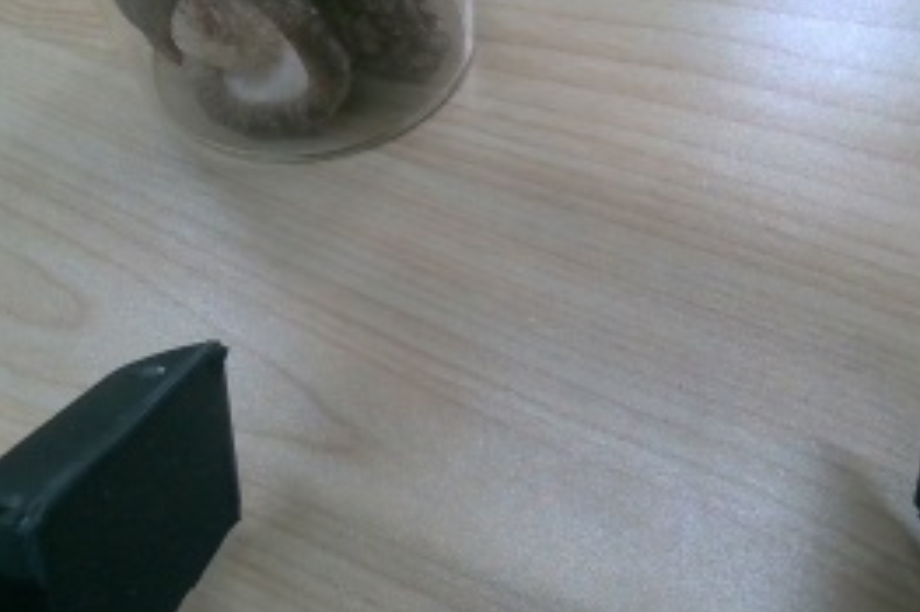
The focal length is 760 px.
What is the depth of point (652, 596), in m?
0.096
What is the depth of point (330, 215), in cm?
12.7
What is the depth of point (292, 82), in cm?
12.2
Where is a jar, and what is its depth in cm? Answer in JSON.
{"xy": [288, 5], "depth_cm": 11.2}
